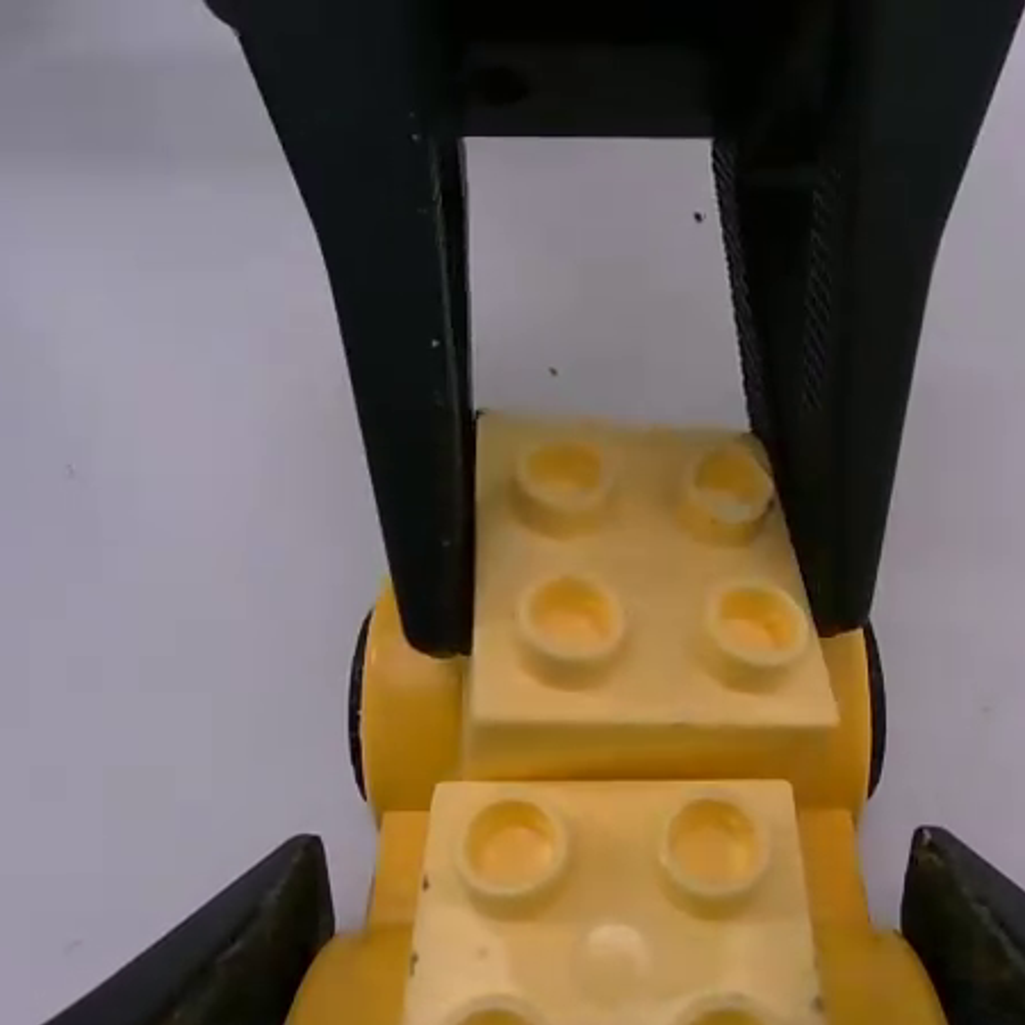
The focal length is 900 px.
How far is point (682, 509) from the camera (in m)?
0.09
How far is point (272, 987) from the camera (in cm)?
7.8
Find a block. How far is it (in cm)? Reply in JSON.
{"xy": [616, 939], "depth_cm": 6.8}
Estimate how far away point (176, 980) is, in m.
0.06
